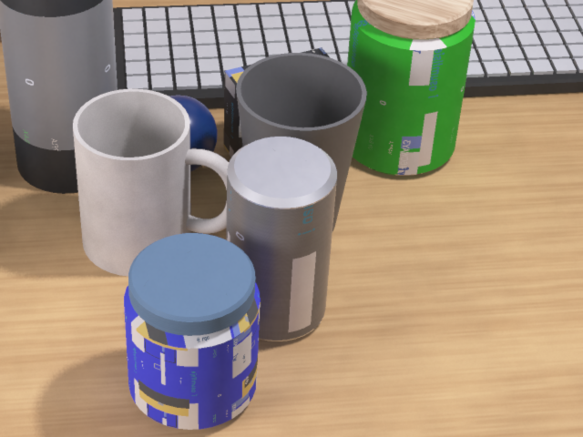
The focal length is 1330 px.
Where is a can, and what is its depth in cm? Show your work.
Location: (284, 229)
Edges: (279, 341), (282, 137)
Size in the image = √((282 - 279)² + (341 - 137)²) = 204 px
Real size ≈ 13.2 cm
Distance = focal length × real size / size in the image = 1330 × 13.2 / 204 = 86.1 cm
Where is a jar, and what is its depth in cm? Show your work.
Location: (192, 330)
Edges: (192, 233), (192, 429)
Size in the image = 429 - 233 = 196 px
Real size ≈ 11.7 cm
Distance = focal length × real size / size in the image = 1330 × 11.7 / 196 = 79.4 cm
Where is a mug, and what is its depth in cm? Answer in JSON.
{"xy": [138, 186], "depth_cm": 84.1}
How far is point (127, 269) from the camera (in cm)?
88.9
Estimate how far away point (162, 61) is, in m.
1.050
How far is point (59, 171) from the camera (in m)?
0.939
